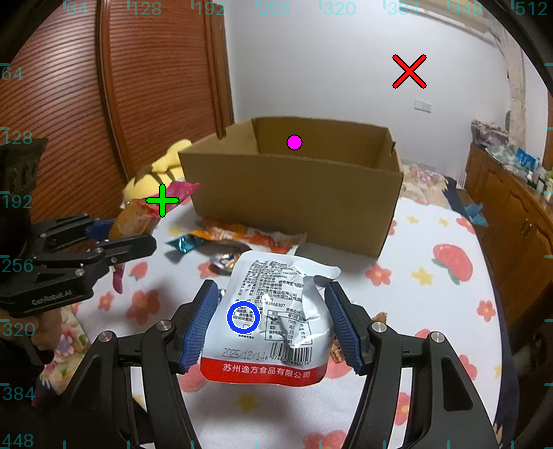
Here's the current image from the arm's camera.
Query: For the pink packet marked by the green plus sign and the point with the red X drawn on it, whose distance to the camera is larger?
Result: the point with the red X drawn on it
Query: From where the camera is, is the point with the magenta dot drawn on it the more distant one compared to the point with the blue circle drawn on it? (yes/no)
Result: yes
